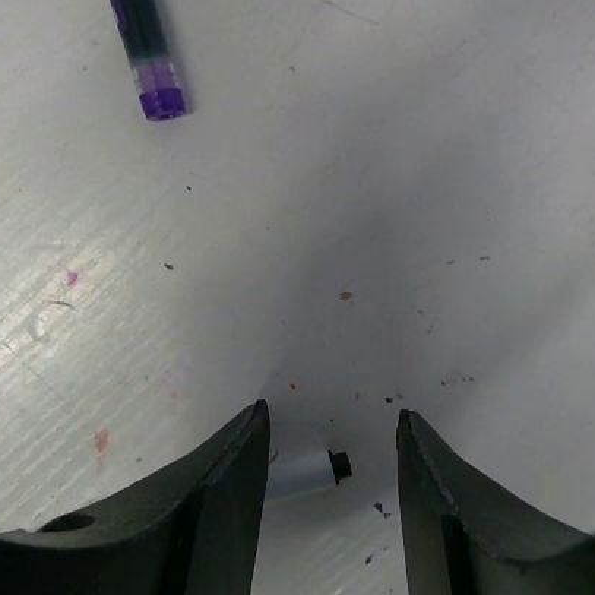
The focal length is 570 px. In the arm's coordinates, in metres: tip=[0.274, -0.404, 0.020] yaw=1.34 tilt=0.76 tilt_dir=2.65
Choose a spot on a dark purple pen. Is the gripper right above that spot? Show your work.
Dark purple pen: pixel (139, 19)
Where the gripper would land: (328, 413)
Error right in the picture ≈ -0.043 m
Error up in the picture ≈ 0.093 m
Picture right, in the arm's axes = (cos(yaw), sin(yaw)) = (cos(1.34), sin(1.34)) = (0.229, 0.973)
Picture up, in the arm's axes = (-sin(yaw), cos(yaw)) = (-0.973, 0.229)
Move = error right × picture right + error up × picture up = -0.043 × (0.229, 0.973) + 0.093 × (-0.973, 0.229) = (-0.100, -0.021) m
New position = tip + move = (0.274, -0.404) + (-0.100, -0.021) = (0.174, -0.425) m
Distance to move = √((-0.100)² + (-0.021)²) = 0.102 m
Lined up (within 0.02 m)? 0.102 ≥ 0.02, so no
